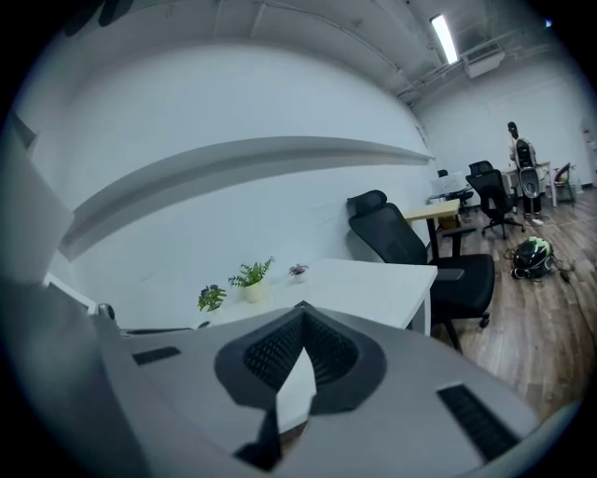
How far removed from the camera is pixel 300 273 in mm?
612

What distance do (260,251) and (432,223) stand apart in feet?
5.219

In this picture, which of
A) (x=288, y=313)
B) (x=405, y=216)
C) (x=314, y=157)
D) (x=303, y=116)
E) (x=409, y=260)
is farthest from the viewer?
(x=405, y=216)

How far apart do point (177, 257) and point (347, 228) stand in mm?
1056

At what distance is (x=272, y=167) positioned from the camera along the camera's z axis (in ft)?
2.615

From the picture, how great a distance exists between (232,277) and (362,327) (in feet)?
2.096

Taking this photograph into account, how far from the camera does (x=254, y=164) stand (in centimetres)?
74.7

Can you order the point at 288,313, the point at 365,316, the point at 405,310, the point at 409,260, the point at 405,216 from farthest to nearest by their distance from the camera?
the point at 405,216
the point at 409,260
the point at 365,316
the point at 405,310
the point at 288,313

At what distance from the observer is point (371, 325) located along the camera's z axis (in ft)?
0.239

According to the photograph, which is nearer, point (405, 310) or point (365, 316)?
point (405, 310)

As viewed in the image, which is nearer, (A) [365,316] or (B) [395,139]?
(A) [365,316]

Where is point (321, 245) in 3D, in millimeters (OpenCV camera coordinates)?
(118, 50, 896)

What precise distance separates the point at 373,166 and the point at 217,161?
1.390 m

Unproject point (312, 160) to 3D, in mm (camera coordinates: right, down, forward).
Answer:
(64, -553, 933)

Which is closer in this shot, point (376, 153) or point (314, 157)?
point (314, 157)

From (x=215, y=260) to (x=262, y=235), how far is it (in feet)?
0.882

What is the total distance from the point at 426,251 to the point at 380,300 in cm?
95.1

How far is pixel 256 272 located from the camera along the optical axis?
632 mm

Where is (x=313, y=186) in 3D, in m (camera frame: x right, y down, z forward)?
(0.073, -0.344, 0.915)

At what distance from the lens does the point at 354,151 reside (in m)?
1.161

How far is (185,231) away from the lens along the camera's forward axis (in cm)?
56.6

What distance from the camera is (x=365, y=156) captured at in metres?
1.233

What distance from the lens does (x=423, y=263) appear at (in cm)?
83.3
